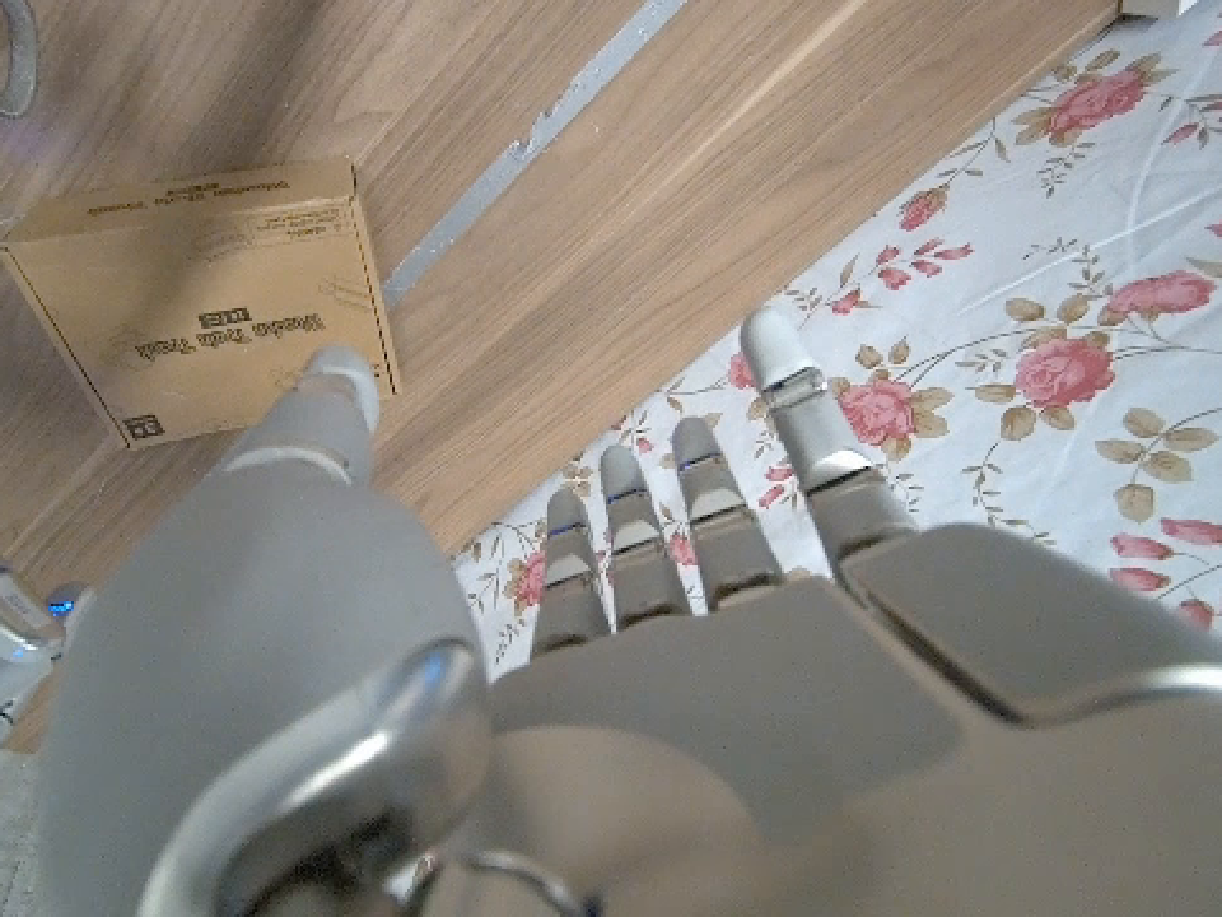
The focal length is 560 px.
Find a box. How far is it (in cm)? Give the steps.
Location: (197, 278)
Edges: (48, 333), (375, 268)
Size in pixels = √((375 - 48)² + (333 - 268)²) = 333 px
True size ≈ 20.2 cm
Distance from the camera = focal length × true size / size in pixels = 560 × 20.2 / 333 = 34.0 cm
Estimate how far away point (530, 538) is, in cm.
60.4
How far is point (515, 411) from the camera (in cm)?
55.7
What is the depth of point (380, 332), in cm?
40.2
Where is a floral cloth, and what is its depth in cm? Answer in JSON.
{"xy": [1067, 319], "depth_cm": 37.5}
